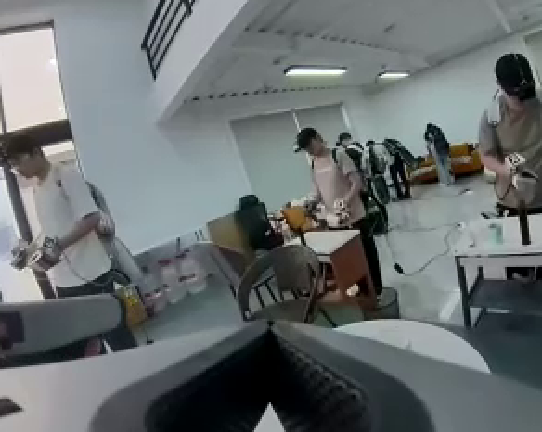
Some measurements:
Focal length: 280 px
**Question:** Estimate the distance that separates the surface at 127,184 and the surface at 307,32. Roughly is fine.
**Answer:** Roughly 122 inches

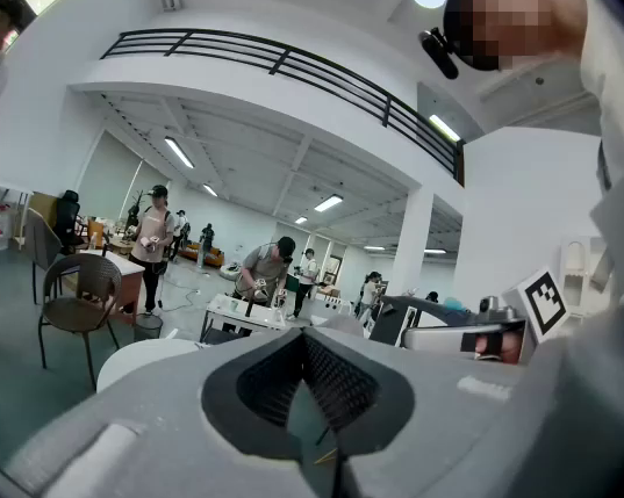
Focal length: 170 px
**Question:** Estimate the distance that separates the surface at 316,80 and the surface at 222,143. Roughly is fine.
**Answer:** Roughly 71 inches

